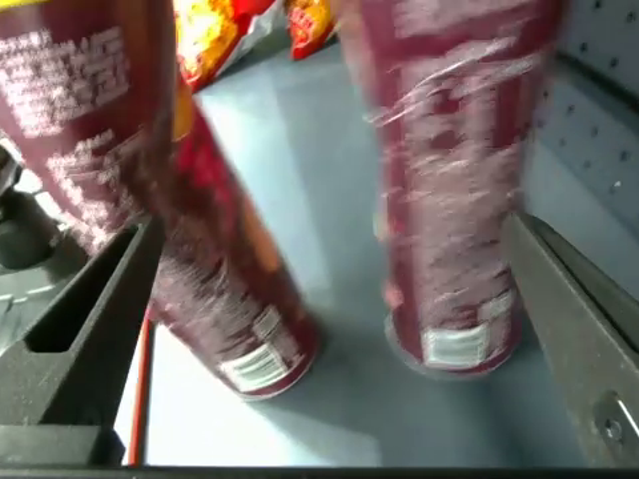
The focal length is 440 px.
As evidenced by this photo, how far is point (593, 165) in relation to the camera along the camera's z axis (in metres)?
0.273

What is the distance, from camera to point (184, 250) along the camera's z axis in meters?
0.159

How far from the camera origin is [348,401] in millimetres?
223

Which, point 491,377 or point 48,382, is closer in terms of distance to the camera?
point 48,382

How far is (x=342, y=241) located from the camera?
0.929 feet

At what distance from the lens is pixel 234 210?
0.176 m

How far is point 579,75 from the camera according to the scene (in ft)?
0.926

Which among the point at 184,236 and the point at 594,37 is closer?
the point at 184,236

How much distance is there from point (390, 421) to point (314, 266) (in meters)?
0.103

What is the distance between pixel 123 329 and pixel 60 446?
3.6cm

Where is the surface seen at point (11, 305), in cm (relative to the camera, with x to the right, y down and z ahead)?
(-36.2, 7.7, 48.9)

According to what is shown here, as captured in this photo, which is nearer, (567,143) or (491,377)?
(491,377)

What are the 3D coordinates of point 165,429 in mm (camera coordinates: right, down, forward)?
(-84, 104, 234)

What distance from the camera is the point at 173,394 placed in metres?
0.244

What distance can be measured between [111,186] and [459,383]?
0.598 feet

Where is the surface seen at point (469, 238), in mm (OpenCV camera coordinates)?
(50, 0, 150)

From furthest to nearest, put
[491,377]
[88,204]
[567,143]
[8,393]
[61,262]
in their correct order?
[61,262] > [567,143] > [491,377] > [88,204] > [8,393]

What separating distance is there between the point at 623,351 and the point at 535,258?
3.2 cm

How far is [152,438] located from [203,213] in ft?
0.481

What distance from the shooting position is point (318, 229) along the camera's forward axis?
29.4 centimetres

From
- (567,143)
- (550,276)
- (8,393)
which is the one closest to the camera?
(8,393)

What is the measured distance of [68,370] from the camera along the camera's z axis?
0.073m

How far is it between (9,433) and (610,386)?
10.2 centimetres
